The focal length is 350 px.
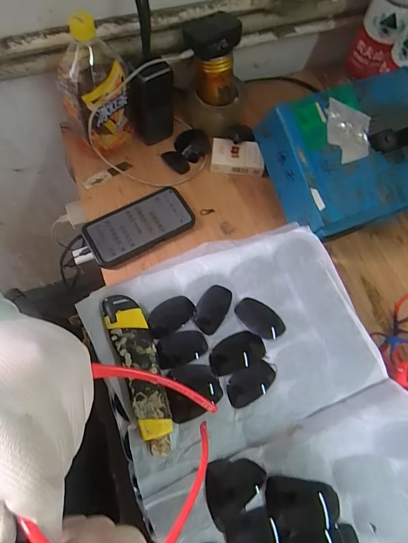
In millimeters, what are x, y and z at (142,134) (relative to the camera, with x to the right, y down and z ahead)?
(-109, -242, 621)

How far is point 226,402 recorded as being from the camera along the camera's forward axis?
0.350m

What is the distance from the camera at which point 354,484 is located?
1.061ft

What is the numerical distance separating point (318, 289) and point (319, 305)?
2.0 cm

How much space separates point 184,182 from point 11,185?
1.320ft

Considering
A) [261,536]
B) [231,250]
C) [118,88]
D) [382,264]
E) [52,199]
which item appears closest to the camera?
[261,536]

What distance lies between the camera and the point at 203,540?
299mm

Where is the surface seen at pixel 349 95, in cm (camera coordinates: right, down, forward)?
(20.3, -24.7, 50.6)

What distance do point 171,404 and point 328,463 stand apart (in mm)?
157

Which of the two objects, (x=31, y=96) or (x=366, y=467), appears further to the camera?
(x=31, y=96)

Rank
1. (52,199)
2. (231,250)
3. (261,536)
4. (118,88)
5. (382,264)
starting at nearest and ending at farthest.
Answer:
(261,536)
(231,250)
(118,88)
(382,264)
(52,199)

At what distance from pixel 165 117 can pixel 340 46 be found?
398mm

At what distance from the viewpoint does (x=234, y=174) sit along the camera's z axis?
23.94 inches

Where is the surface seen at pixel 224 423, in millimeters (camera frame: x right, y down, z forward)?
(20, 150, 343)

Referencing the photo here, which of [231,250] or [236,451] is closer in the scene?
[236,451]

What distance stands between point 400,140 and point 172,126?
0.367 metres

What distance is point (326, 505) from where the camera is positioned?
31.7 centimetres

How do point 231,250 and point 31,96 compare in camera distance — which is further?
point 31,96

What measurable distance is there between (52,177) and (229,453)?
65.4 cm

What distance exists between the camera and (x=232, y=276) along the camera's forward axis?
39.9 centimetres

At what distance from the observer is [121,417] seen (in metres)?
0.338

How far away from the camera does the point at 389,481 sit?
1.065ft

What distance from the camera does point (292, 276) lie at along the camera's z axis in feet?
1.349
